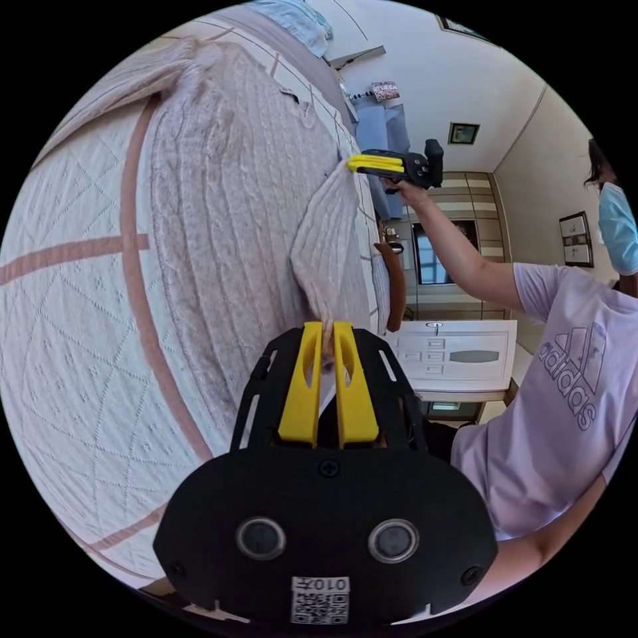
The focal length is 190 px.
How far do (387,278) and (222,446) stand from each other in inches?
24.66

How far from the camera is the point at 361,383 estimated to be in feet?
0.26

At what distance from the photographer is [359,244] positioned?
1.609 ft

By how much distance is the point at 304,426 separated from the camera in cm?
6.4

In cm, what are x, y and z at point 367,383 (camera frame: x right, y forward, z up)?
(2.1, 8.0, -2.6)

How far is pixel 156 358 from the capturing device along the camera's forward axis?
8.5cm

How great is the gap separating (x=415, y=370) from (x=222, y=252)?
2313 millimetres

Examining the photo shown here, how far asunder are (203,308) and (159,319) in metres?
0.03

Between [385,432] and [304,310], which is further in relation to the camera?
[304,310]

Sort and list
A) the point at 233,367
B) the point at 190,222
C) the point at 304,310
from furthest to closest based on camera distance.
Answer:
the point at 304,310 → the point at 233,367 → the point at 190,222

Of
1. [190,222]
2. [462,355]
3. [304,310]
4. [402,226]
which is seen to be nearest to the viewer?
[190,222]

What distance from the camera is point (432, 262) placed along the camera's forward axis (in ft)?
9.62

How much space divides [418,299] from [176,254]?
366.5 centimetres

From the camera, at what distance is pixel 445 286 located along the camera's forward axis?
115.43 inches

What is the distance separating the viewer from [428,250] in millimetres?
2900

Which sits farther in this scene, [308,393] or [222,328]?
[222,328]

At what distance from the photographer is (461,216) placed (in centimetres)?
240.2

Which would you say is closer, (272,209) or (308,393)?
(308,393)

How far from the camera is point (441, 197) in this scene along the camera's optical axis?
2445mm

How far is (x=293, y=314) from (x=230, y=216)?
0.388 feet

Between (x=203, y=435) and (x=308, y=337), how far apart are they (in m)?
0.11

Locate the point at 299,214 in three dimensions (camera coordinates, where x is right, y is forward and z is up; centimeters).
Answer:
(-2.8, 21.4, 14.3)

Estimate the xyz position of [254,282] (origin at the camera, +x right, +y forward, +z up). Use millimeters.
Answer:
(-60, 160, 38)
